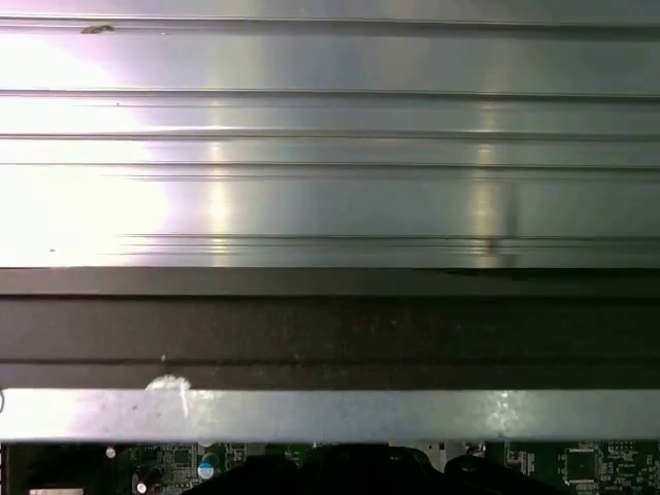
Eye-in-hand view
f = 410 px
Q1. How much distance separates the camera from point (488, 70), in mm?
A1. 221 mm

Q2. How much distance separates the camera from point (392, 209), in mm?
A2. 226 mm

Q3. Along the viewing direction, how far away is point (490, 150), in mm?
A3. 223 mm

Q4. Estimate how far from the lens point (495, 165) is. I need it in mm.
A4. 224 mm

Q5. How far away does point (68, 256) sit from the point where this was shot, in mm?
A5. 221 mm

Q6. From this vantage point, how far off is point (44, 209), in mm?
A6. 221 mm

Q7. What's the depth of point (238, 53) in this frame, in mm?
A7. 220 mm

